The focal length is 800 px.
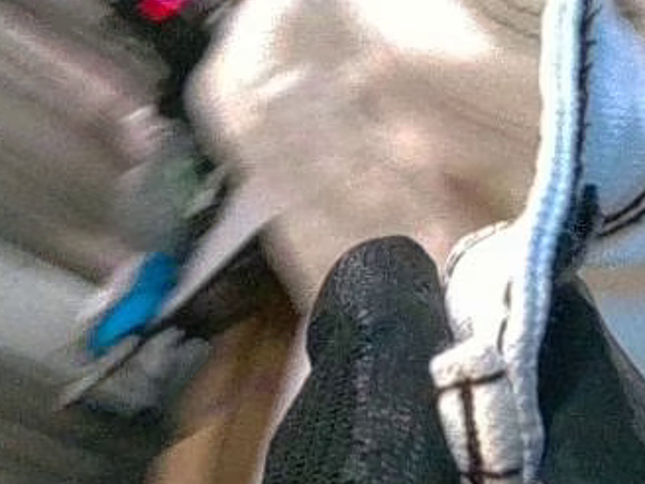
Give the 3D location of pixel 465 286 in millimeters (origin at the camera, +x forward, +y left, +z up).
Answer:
(74, -13, -4)

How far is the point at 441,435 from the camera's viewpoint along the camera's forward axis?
61 millimetres

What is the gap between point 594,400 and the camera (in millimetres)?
61

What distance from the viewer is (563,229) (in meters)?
0.07

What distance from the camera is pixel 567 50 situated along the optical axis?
0.07m

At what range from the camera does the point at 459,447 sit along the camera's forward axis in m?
0.06

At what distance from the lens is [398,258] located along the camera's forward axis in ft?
0.27

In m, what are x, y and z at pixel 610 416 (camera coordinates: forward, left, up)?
(0.060, -0.022, -0.013)

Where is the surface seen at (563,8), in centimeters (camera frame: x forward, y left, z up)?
(7.2, -2.2, 2.1)

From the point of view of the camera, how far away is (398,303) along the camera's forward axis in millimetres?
73

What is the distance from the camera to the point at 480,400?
62mm

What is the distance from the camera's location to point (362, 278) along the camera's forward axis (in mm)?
79
